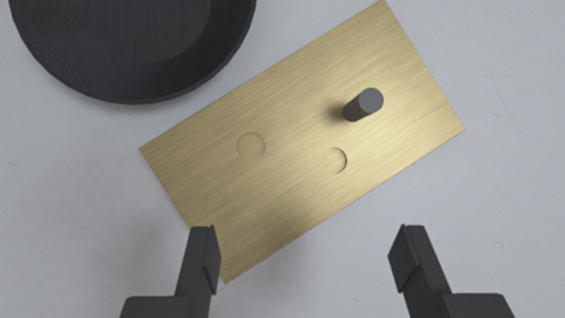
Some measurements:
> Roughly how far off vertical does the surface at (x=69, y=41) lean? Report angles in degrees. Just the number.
51
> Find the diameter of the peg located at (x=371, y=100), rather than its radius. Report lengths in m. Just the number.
0.014
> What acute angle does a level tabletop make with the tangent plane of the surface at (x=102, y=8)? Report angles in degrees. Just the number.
0
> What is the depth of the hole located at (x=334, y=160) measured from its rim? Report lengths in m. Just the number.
0.004
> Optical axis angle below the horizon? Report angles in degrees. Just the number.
87
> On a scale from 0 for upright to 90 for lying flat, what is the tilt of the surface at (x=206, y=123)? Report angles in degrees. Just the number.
90
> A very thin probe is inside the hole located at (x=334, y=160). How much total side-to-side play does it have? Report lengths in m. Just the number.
0.017
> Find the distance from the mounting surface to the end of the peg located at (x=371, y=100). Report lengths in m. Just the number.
0.038
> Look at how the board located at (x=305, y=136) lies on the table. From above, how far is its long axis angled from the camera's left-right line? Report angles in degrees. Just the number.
32
